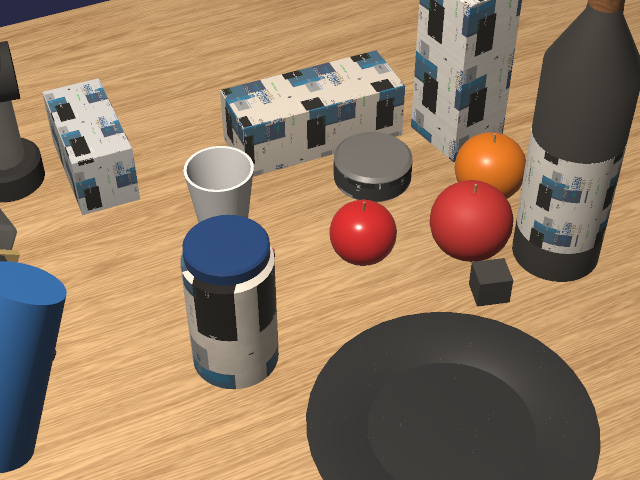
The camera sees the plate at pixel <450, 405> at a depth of 99.8 cm.
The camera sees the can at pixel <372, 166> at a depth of 118.5 cm.
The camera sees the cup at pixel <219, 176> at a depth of 115.8 cm.
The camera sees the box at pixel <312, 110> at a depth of 119.7 cm.
